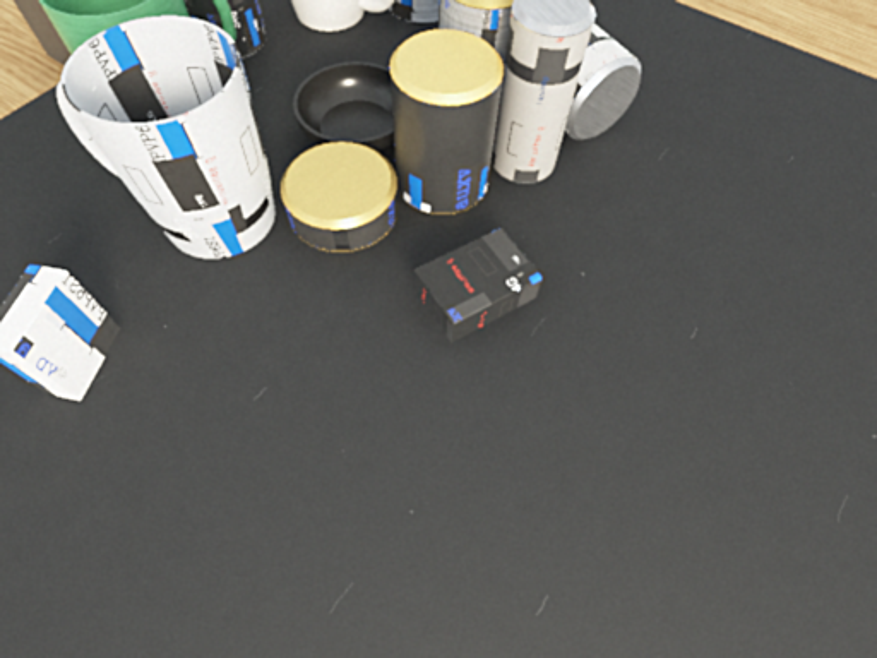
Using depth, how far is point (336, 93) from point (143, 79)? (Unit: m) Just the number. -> 0.169
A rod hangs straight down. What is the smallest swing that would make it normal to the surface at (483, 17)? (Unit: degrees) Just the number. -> 90
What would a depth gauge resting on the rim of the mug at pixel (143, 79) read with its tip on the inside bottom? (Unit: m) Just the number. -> 0.120
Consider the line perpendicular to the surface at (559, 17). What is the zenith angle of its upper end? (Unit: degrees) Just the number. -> 1
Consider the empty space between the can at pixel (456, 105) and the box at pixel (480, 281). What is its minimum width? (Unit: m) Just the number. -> 0.042
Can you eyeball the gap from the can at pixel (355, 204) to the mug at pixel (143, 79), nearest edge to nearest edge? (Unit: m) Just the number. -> 0.008
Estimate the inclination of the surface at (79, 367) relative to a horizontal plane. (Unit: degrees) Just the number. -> 90
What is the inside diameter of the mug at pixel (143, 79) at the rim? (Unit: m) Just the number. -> 0.095
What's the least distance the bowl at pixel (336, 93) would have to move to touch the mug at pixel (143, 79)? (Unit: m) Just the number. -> 0.047
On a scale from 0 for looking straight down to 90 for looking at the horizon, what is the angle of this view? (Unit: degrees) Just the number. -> 30
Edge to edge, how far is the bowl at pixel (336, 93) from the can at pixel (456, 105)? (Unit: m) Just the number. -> 0.010
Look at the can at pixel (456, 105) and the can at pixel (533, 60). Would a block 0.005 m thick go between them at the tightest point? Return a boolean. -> true
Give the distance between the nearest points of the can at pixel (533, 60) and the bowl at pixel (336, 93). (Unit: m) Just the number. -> 0.070
